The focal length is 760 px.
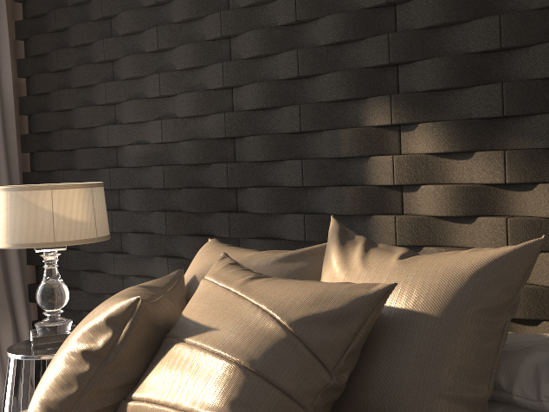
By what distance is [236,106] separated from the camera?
3.03m

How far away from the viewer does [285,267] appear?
7.02 feet

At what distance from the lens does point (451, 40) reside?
2.34 m

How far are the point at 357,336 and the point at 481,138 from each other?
909 millimetres

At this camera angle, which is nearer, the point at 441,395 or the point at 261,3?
the point at 441,395

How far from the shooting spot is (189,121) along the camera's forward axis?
3.22 metres

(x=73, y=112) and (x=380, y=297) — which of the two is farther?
(x=73, y=112)

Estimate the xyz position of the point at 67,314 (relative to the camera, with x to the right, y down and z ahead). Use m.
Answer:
(-1.05, 0.55, 3.97)

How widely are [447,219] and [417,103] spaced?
1.26 feet

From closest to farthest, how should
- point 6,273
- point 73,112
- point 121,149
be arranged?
point 121,149, point 73,112, point 6,273

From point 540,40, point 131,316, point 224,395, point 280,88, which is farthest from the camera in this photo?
point 280,88

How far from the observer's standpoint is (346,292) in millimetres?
1657

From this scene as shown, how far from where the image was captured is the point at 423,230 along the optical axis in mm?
2432

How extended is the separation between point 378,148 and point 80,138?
179cm

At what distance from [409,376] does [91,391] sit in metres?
0.75

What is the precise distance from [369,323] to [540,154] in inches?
33.2

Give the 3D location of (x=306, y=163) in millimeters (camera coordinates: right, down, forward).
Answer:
(118, -155, 2739)

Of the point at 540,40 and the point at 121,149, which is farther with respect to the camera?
the point at 121,149

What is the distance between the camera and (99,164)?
144 inches

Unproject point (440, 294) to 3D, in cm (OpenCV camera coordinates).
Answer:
(37, 20, 169)

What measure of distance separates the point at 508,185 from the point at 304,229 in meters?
0.81

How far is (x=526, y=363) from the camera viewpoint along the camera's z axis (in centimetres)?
178

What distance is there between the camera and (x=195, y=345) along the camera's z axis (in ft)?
5.59
